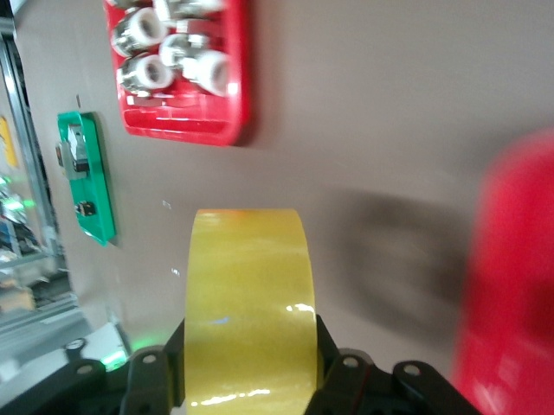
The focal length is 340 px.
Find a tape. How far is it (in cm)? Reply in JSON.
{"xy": [251, 336], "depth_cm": 11.6}
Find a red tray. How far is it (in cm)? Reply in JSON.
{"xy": [187, 114], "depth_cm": 45.2}
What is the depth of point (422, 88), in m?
0.225
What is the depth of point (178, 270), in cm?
59.8
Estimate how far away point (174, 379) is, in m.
0.119
